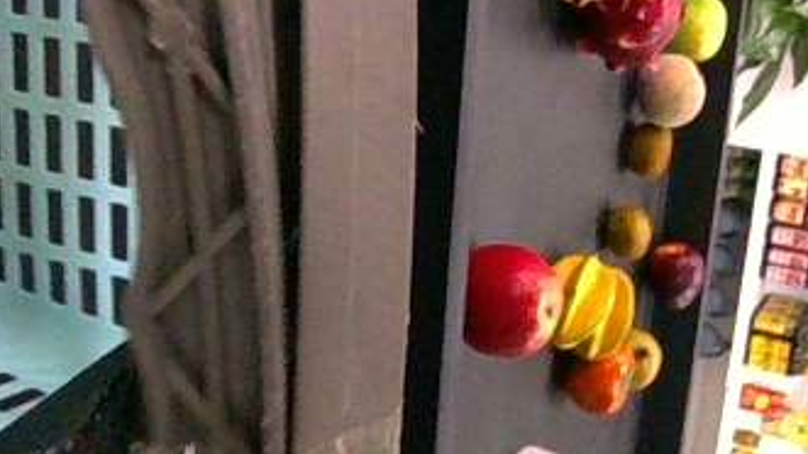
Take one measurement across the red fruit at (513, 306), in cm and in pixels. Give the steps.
Actual size ≈ 9.3 cm
Endpoints: (510, 357), (518, 248)
Size in pixels = sqrt((518 - 510)^2 + (357 - 248)^2) = 109 px
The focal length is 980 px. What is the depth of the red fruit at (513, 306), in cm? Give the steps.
Distance from the camera = focal length * actual size / size in pixels = 980 * 9.3 / 109 = 83.6 cm
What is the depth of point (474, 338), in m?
0.83
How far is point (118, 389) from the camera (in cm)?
8.6
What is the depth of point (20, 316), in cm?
36.3
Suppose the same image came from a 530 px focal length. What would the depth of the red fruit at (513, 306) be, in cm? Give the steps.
Distance from the camera = focal length * actual size / size in pixels = 530 * 9.3 / 109 = 45.2 cm
